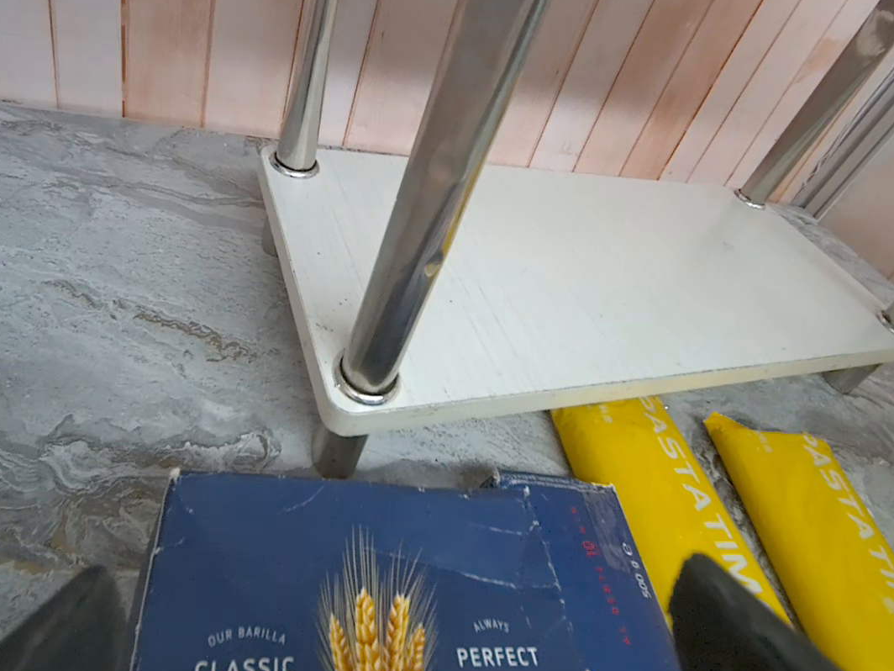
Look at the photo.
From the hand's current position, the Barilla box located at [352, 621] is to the left.
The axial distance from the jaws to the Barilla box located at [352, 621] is 4.5 cm.
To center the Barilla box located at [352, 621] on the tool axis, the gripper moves 1.4 cm to the left and 8.1 cm down.
